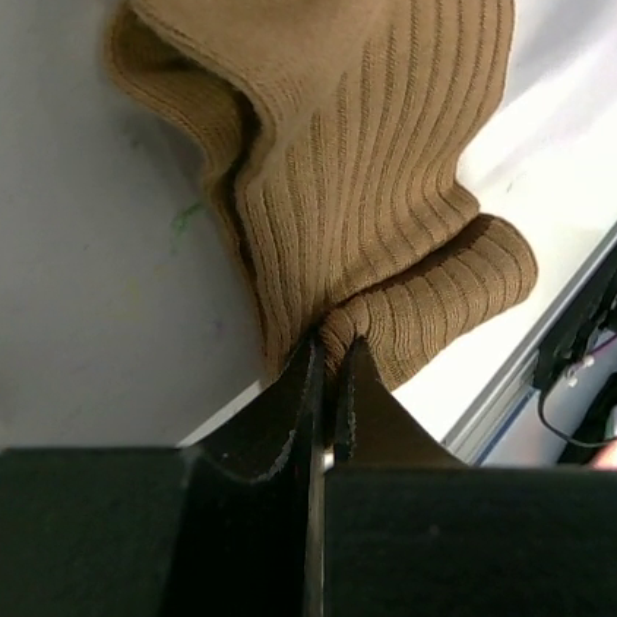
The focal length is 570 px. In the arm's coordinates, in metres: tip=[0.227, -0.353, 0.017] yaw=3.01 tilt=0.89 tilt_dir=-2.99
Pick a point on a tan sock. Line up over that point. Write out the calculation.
Tan sock: pixel (345, 46)
Where the gripper would land: (312, 331)
Gap right in the image ≈ 0.000 m
Gap up in the image ≈ 0.077 m
Image right, in the arm's axes = (cos(yaw), sin(yaw)) = (cos(3.01), sin(3.01)) = (-0.991, 0.131)
Image up, in the arm's axes = (-sin(yaw), cos(yaw)) = (-0.131, -0.991)
Move = gap right × image right + gap up × image up = 0.000 × (-0.991, 0.131) + 0.077 × (-0.131, -0.991) = (-0.010, -0.076) m
Goal = tip + move = (0.227, -0.353) + (-0.010, -0.076) = (0.217, -0.429) m
Distance to move = √((-0.010)² + (-0.076)²) = 0.077 m
Lined up to begin with (within 0.02 m)? 0.077 ≥ 0.02, so no
